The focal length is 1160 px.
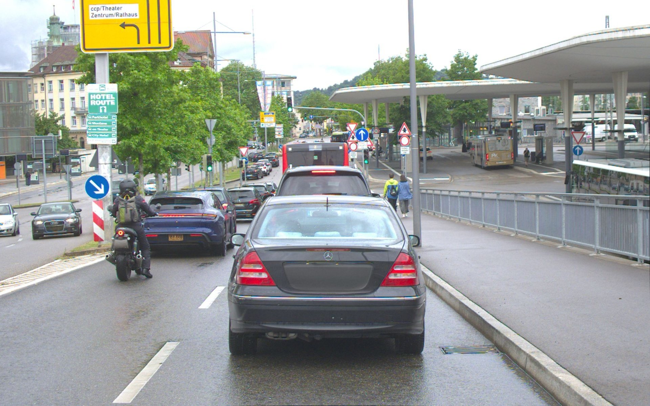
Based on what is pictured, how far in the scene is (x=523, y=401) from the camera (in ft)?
26.9

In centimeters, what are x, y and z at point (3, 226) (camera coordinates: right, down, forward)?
(-1475, 125, 5352)

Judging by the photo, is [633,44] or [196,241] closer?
[196,241]

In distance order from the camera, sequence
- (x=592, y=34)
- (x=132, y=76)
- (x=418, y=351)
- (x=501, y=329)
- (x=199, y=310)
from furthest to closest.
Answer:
1. (x=592, y=34)
2. (x=132, y=76)
3. (x=199, y=310)
4. (x=501, y=329)
5. (x=418, y=351)

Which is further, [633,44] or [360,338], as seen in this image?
[633,44]

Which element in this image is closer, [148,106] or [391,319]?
[391,319]

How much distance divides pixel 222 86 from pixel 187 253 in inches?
1798

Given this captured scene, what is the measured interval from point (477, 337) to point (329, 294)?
2651mm

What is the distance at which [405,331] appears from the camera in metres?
9.14

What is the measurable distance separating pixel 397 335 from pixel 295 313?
83 cm

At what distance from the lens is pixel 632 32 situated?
3925 centimetres

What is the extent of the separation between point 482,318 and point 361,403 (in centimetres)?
421

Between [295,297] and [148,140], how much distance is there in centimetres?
3081

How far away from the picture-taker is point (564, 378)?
8222 mm

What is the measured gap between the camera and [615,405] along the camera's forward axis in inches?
280

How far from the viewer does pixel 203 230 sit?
23.6 metres

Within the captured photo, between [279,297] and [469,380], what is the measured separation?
1.62 meters

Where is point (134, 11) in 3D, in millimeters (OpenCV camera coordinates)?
(-4701, -4656, 29023)

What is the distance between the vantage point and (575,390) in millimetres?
7767

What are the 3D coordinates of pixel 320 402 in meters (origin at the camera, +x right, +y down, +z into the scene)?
(-0.01, 1.41, 8.04)

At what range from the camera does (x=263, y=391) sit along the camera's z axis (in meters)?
8.44

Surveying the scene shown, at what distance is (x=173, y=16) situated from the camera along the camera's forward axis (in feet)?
95.3

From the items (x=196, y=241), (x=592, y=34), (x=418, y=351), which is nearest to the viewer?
(x=418, y=351)
